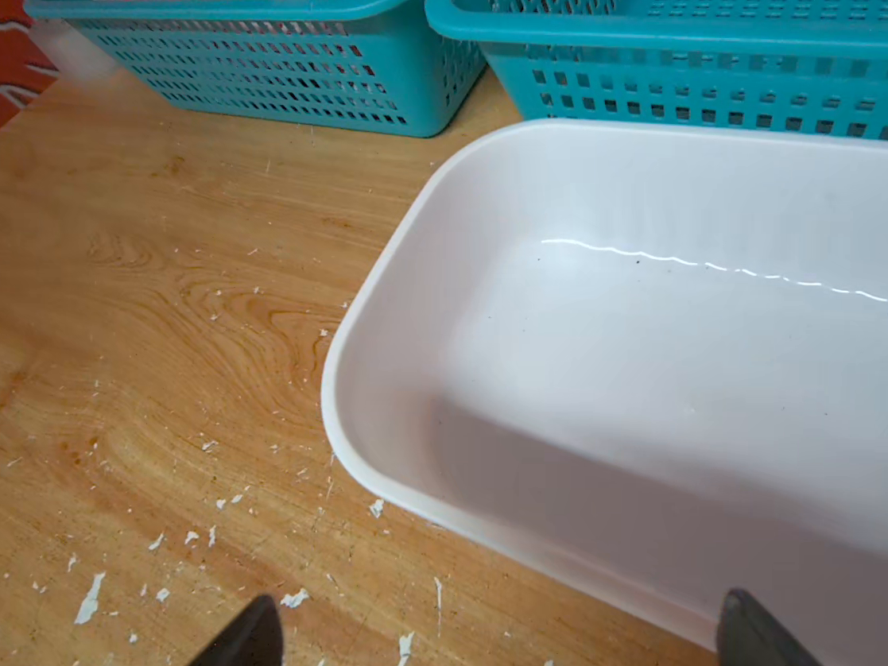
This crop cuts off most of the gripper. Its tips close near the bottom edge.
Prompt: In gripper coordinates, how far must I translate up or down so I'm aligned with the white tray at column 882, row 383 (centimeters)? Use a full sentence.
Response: The up/down move of the end effector in its own frame that lines it up with the white tray at column 882, row 383 is 2.5 cm down.

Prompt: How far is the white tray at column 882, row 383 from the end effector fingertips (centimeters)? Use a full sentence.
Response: The distance from the fingertips to the white tray at column 882, row 383 is 18.4 cm.

